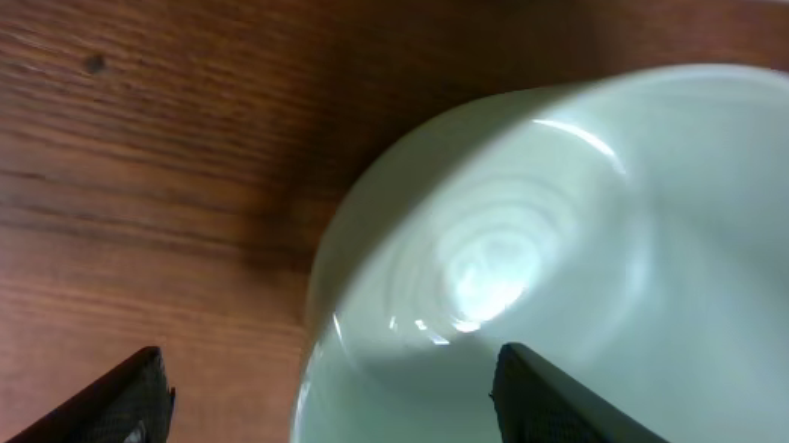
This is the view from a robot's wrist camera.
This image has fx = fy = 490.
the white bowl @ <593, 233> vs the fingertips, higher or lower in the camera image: Higher
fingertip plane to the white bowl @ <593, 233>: 4.2 centimeters
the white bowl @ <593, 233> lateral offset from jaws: Right: 6.9 centimeters
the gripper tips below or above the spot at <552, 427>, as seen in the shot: Above
